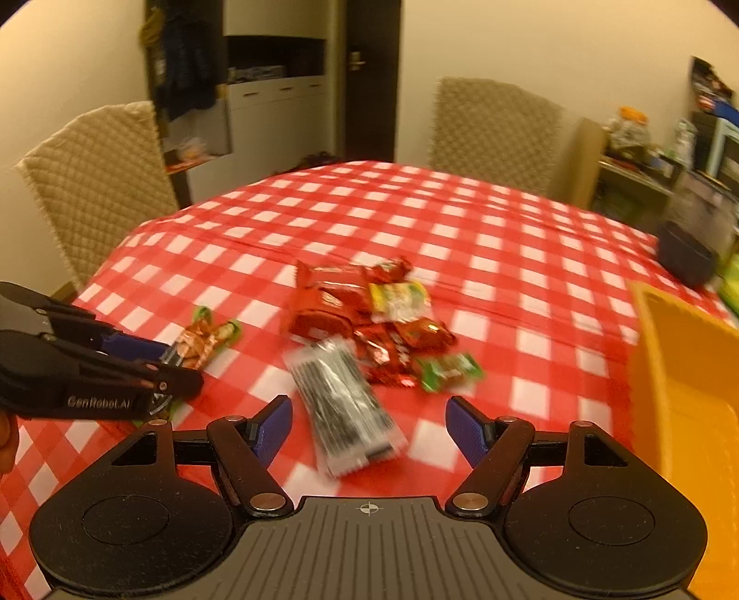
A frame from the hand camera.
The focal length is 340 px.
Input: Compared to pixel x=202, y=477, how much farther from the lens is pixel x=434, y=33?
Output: ~825 millimetres.
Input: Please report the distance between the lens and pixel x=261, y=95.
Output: ~1981 millimetres.
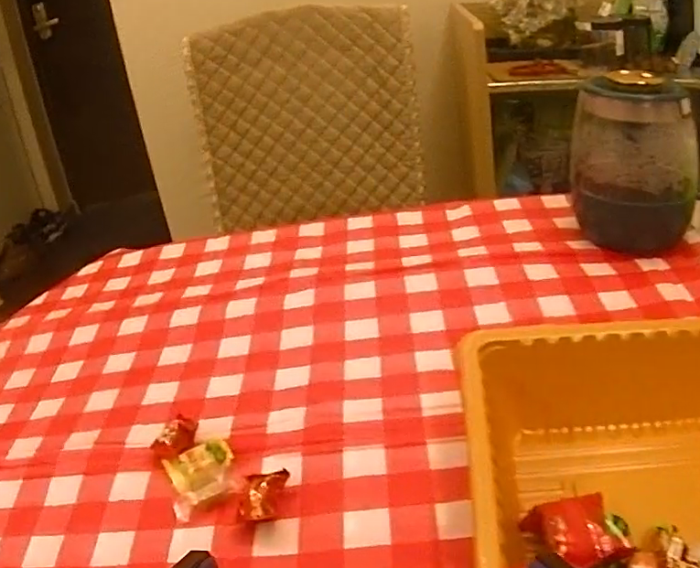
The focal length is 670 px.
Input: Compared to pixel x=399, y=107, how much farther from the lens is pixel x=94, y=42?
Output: ~1677 millimetres.
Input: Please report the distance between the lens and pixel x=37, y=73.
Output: ~3035 millimetres.
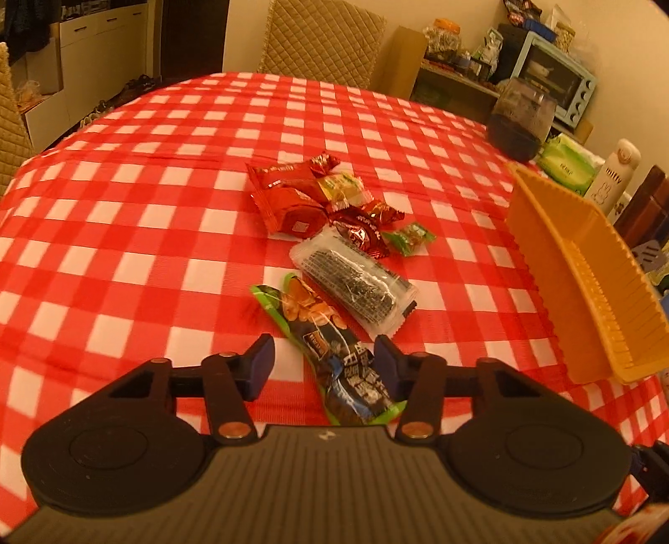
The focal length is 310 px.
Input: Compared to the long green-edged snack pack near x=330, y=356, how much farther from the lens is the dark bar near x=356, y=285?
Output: ~40 millimetres.
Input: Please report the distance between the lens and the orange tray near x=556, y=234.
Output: ~222 millimetres.
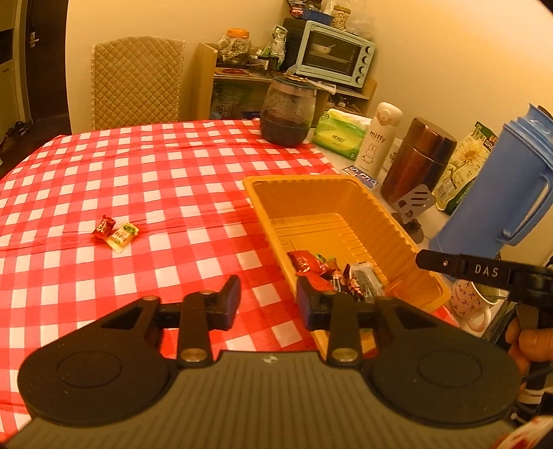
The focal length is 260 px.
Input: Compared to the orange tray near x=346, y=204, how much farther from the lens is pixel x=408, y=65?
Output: ~532 millimetres.
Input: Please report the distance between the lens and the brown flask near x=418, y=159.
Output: ~449 millimetres.
